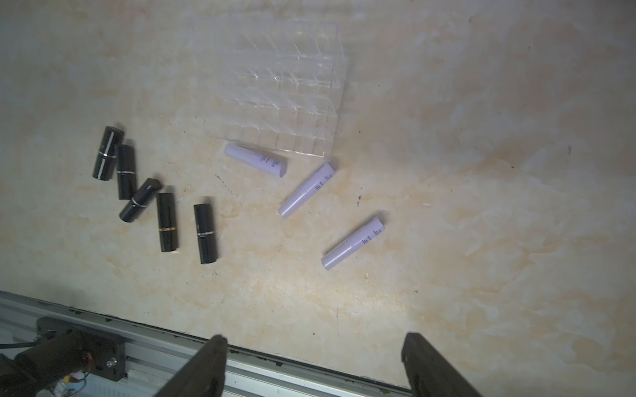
Estimate how far the lilac lipsticks sits to the left or right of the gripper tips. Measure in cm.

right 4.1

Which direction, left or right, aligns the end effector with the organizer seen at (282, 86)?

left

In the camera's picture, would you move the gripper up or down to point at the organizer?

up

How far ahead, along the approach direction, is the lilac lipsticks from the gripper fingers (cm)?

14.8

By how much should the gripper move forward to bring its tips level with the organizer (cm)?

24.0

